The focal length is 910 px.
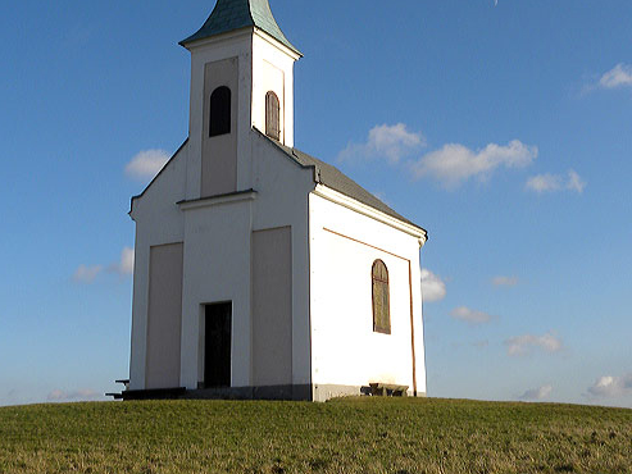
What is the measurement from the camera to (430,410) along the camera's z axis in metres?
22.1

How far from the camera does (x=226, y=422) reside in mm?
20407

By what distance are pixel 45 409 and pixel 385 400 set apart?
895cm

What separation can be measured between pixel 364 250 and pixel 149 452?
45.1ft

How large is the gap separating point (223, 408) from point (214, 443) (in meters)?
5.27

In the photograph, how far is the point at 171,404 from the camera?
23719mm

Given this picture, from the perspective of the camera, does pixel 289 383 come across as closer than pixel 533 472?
No

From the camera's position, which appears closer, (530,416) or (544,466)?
(544,466)

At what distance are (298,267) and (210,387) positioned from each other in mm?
4446

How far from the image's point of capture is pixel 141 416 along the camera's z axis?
21.7m

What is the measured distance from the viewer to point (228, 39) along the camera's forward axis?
29.5 m

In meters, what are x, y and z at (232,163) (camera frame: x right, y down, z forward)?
(-2.59, -2.30, 28.35)

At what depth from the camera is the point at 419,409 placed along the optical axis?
73.5 feet

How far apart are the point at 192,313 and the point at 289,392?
4029 millimetres

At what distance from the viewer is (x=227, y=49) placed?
97.0 ft

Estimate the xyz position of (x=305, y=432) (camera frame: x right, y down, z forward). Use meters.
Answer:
(-0.20, 3.92, 18.54)

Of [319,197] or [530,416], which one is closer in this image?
[530,416]

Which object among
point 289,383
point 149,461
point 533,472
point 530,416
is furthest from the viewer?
point 289,383

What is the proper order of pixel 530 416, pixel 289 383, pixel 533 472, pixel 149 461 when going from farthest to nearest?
pixel 289 383 → pixel 530 416 → pixel 149 461 → pixel 533 472

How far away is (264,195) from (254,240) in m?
1.38

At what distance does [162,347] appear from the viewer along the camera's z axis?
2818 centimetres

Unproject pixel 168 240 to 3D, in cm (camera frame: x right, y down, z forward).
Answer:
(-463, 9, 2884)

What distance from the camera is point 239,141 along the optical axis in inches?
1118
